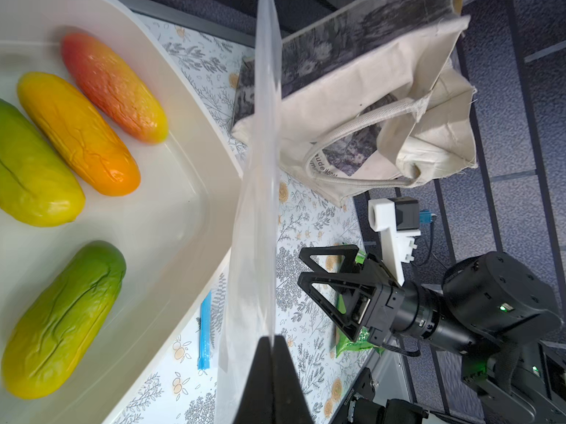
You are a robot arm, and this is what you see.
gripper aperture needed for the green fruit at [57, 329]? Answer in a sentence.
To grasp the green fruit at [57, 329], the gripper must open about 5.6 cm.
